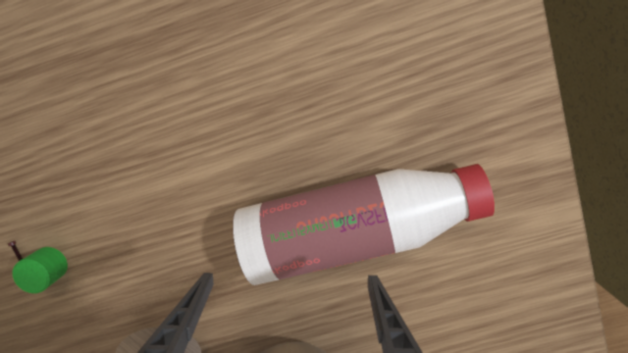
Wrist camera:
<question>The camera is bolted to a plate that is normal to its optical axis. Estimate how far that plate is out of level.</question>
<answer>roughly 15°</answer>
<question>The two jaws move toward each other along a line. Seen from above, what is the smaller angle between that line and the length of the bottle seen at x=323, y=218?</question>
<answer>roughly 16°</answer>
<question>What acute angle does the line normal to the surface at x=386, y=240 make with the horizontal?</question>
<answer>roughly 72°</answer>
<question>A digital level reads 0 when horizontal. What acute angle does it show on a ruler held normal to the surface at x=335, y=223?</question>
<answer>roughly 66°</answer>
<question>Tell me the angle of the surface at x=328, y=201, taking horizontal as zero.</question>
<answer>roughly 57°</answer>
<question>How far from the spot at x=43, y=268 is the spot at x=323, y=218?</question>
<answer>roughly 7 inches</answer>
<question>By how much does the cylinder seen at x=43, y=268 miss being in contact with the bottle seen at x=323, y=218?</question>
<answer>roughly 5 inches</answer>
